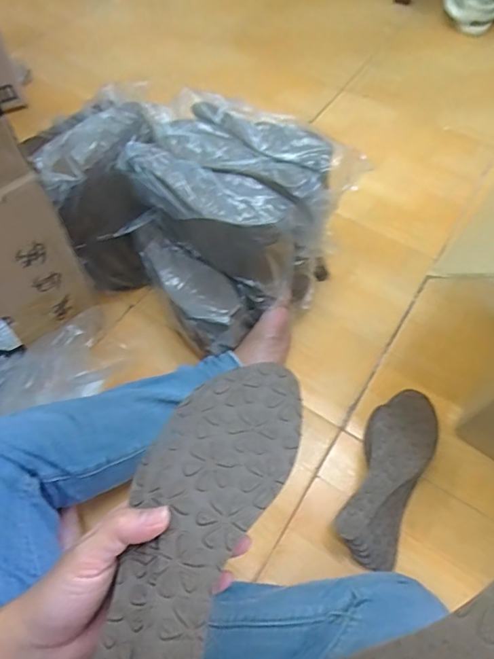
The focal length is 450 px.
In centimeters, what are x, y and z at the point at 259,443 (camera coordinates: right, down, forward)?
(0.8, 7.6, 30.1)

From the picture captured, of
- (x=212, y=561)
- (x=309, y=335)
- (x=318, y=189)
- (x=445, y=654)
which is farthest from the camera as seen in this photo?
(x=309, y=335)

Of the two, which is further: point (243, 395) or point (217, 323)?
point (217, 323)

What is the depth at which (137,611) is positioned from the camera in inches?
10.32

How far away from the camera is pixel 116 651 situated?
256 millimetres

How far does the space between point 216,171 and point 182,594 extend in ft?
1.68

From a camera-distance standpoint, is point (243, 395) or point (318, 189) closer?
point (243, 395)

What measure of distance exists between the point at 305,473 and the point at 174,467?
0.38 metres

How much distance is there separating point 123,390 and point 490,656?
1.624ft

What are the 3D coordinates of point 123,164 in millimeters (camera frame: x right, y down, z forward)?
(-177, -236, 649)

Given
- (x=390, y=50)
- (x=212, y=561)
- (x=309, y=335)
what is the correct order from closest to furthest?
(x=212, y=561)
(x=309, y=335)
(x=390, y=50)

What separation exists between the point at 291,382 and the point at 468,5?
1.45 metres

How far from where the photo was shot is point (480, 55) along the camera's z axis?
1.28 m

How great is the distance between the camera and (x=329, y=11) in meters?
1.32

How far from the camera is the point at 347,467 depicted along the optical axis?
0.65 meters

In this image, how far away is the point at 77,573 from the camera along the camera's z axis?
0.859ft

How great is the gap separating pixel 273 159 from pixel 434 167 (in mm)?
497

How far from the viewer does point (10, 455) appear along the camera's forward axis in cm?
48.7

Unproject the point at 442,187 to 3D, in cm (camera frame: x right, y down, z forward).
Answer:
(38.8, -28.0, 89.9)

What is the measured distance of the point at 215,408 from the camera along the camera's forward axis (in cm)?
31.5

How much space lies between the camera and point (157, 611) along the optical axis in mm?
253

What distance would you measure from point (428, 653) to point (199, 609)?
12.0cm
